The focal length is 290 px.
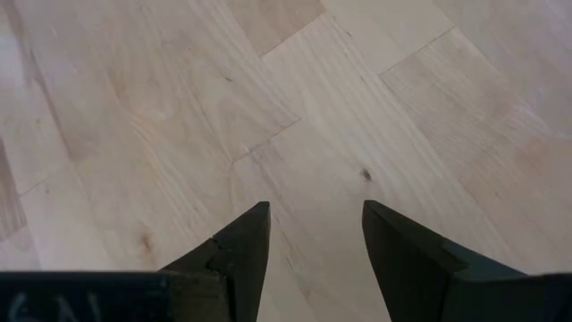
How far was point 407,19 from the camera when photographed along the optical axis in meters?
0.16

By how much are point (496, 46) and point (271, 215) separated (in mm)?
142

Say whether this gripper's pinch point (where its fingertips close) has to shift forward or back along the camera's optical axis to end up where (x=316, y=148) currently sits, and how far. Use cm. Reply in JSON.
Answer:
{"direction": "forward", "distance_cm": 4.7}

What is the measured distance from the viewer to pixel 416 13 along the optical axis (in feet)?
0.51

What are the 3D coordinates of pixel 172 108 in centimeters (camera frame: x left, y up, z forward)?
(7.1, 3.3, 18.1)

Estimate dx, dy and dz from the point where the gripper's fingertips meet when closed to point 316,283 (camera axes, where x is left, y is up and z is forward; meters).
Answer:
(-0.004, -0.041, 0.035)

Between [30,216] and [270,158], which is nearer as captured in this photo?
[270,158]

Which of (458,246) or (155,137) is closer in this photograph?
(458,246)

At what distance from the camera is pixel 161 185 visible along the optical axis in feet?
0.57

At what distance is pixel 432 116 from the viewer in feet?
0.48

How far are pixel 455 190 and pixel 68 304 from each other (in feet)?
0.48

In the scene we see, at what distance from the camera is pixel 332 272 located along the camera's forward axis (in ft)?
0.47

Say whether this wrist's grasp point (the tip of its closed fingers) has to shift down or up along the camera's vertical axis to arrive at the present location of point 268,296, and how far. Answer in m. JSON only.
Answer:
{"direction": "down", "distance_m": 0.050}

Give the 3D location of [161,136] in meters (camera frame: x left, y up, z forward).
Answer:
(0.078, 0.016, 0.179)

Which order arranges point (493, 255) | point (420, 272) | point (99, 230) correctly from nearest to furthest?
1. point (420, 272)
2. point (493, 255)
3. point (99, 230)

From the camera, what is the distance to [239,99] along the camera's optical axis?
0.17 m

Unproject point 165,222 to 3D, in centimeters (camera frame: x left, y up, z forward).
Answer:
(7.1, -3.5, 16.8)

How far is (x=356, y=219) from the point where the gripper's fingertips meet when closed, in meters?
0.04

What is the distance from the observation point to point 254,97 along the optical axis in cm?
17.0

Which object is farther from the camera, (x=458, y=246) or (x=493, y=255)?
(x=493, y=255)

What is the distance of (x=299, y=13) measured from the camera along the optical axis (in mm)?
172

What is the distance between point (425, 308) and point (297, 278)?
88 mm

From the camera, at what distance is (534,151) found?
13.2 cm

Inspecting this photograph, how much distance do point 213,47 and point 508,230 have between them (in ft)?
0.61

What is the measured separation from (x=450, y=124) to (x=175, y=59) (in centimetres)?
16.6

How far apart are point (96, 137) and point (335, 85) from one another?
0.515 ft

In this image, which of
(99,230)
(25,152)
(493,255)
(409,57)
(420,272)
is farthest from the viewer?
(25,152)
